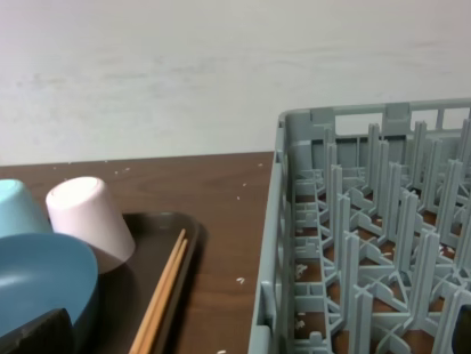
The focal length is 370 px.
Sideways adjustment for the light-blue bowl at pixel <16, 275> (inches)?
9.7 to the left
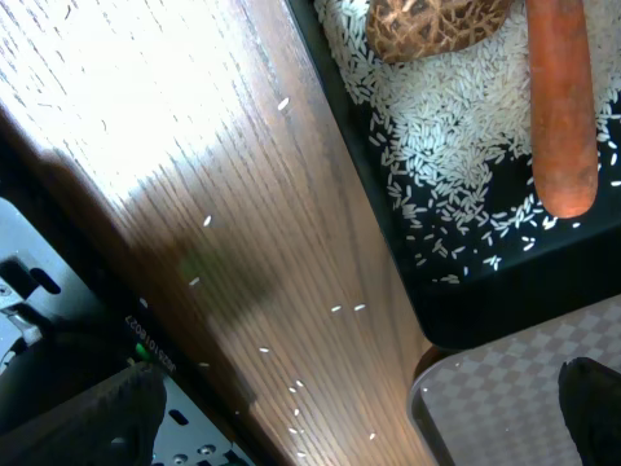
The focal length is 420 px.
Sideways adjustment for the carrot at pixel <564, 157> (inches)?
3.6 to the right
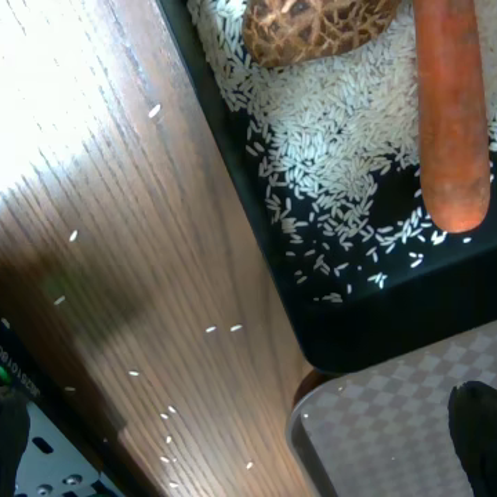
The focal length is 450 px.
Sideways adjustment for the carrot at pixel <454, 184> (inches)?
3.7 to the right
